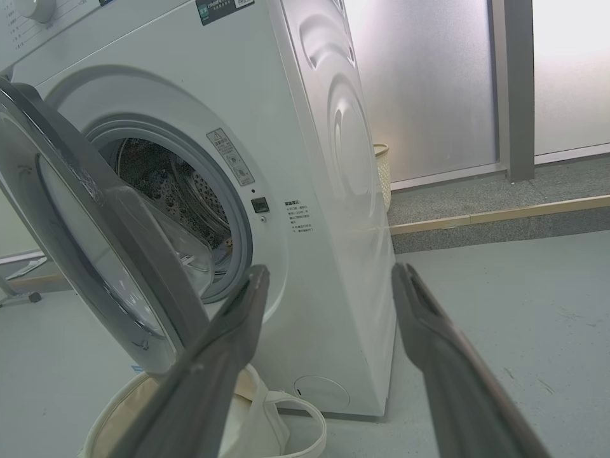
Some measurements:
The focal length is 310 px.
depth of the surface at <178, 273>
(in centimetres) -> 30.9 cm.
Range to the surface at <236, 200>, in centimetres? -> 48.1 cm.
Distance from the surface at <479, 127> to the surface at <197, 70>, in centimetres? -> 113.4 cm.
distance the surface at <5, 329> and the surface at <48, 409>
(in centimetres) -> 106.9 cm.
